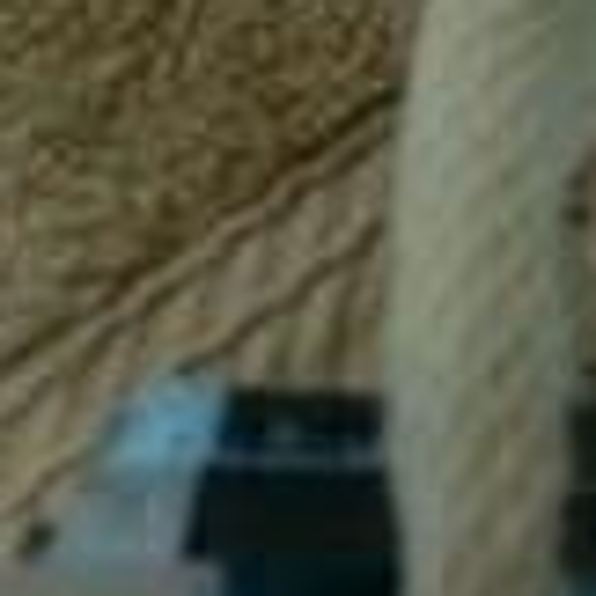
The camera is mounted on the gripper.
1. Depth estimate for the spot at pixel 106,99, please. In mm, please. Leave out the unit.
124
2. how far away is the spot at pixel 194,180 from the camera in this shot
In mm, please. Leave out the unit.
124
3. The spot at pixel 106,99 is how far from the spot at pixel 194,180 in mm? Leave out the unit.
13
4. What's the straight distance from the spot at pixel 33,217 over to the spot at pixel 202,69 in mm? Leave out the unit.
25
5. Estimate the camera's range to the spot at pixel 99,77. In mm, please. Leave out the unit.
124
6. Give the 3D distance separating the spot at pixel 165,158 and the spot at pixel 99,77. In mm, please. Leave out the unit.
11
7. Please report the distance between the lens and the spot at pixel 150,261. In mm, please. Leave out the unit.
125
